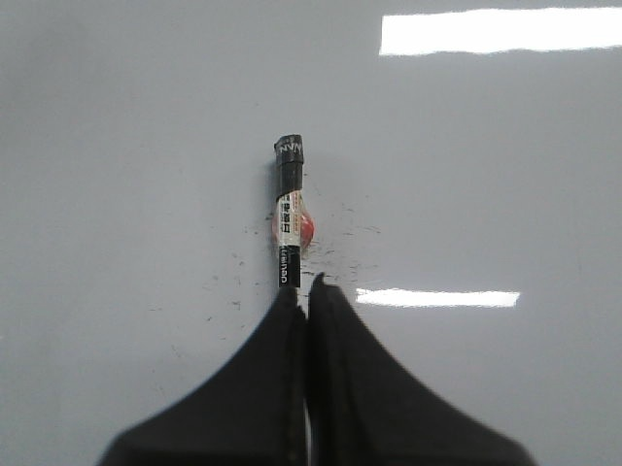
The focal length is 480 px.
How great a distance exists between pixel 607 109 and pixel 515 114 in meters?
0.069

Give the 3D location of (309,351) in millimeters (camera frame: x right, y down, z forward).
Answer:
(-1, 33, 113)

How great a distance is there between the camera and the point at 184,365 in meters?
0.326

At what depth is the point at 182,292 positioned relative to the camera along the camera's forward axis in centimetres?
33.8

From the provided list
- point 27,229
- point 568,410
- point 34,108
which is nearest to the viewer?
point 568,410

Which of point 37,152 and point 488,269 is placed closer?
point 488,269

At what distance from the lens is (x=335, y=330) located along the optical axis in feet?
0.321

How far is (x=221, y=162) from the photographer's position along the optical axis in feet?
1.182

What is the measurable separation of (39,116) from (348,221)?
0.252m

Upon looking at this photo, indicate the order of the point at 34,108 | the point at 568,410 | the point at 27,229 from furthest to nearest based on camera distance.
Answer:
the point at 34,108 > the point at 27,229 > the point at 568,410

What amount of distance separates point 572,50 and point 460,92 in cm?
9.5

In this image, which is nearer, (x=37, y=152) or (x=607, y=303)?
(x=607, y=303)

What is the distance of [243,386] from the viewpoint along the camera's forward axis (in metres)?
0.074

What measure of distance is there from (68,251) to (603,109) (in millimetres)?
410

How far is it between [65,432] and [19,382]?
0.047 metres

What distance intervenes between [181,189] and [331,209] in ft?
0.371

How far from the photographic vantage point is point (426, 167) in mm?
356

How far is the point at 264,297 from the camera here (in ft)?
1.103

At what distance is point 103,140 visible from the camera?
0.366m

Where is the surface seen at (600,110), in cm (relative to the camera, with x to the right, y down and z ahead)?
(21.8, -7.7, 36.4)

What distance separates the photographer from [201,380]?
0.322 meters

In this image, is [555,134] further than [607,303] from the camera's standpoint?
Yes

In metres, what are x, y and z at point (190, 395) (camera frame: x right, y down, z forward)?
(-0.018, 0.027, 0.071)
